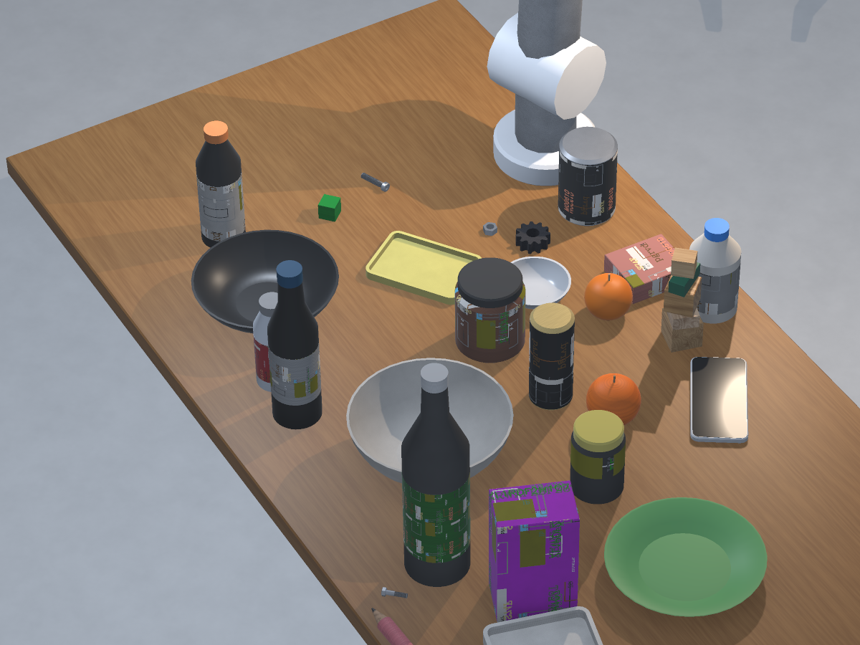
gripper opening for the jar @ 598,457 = 0.06 meters.
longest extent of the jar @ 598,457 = 0.11 meters.
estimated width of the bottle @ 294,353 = 0.06 meters.
